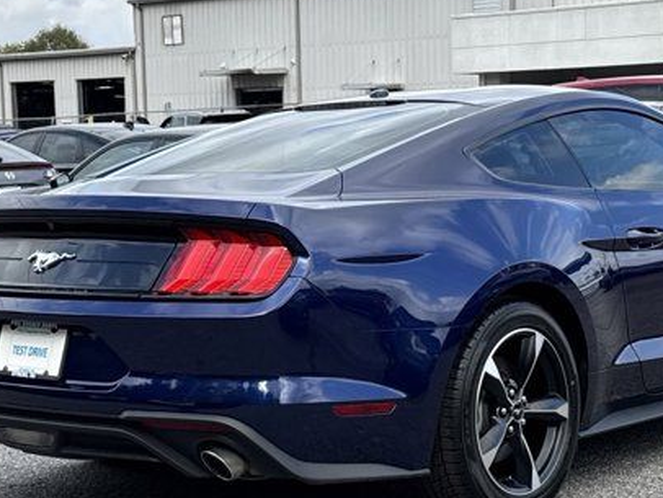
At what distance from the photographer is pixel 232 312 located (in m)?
3.87

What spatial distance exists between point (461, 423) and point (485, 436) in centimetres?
20

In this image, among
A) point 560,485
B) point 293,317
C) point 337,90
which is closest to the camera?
point 293,317

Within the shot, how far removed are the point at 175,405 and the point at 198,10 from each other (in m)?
55.4

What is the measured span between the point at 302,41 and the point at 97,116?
8441 mm

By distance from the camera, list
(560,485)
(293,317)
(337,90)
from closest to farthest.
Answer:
1. (293,317)
2. (560,485)
3. (337,90)

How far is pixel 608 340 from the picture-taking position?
4766 mm

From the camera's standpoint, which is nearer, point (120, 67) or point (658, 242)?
point (658, 242)

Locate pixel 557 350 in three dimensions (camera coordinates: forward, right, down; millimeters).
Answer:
(4533, 745, 333)

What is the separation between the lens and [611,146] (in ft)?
16.9

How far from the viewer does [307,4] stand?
5411 cm

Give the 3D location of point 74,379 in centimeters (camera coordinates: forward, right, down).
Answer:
(409, -75, 38)

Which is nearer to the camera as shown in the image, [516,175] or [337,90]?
[516,175]

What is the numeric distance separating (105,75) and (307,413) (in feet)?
196

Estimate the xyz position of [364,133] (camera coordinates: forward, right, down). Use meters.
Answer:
(4.79, 0.12, -0.40)

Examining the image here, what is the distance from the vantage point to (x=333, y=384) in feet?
12.9

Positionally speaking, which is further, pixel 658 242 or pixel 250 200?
pixel 658 242

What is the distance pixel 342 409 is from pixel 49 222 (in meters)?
1.09

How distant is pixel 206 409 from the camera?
387 cm

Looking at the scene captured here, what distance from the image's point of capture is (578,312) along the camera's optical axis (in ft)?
15.2

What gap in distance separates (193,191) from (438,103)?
4.14 ft

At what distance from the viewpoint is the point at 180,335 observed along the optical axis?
3909 millimetres

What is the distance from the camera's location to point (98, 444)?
4.10m
